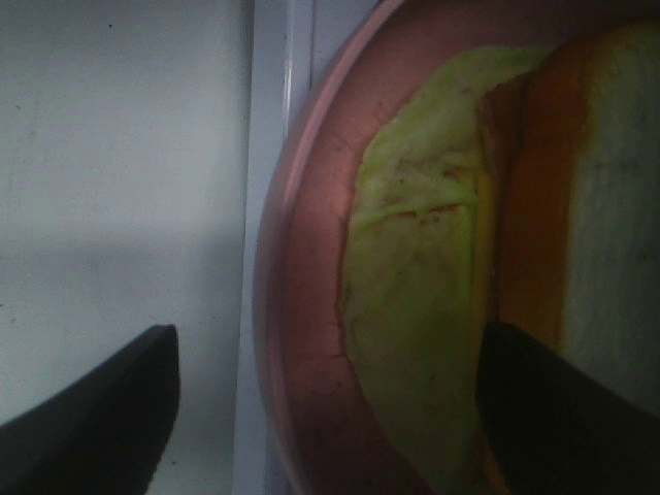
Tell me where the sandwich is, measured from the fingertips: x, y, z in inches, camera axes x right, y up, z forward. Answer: [1.3, 1.0, 1.7]
